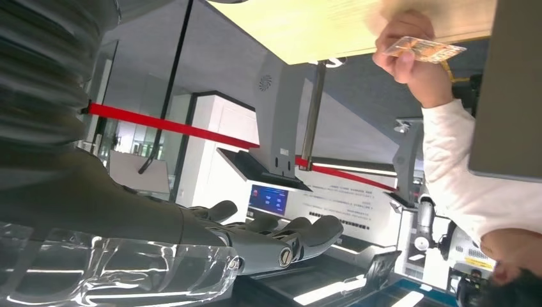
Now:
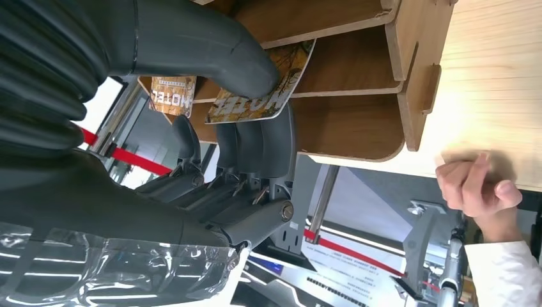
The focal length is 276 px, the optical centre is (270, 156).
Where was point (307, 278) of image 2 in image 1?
[310, 212]
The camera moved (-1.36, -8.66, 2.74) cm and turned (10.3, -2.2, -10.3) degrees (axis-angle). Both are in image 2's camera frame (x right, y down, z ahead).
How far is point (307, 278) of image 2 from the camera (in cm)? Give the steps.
Match in image 1: (310, 212)
Lens distortion: small
Without the rotation = (310, 212) rotated by (-10.3, 2.2, 10.3) degrees = (307, 274)
Shift in y = 274 - 278 = -4 px, too small to triangulate
Depth: about 748.2 cm
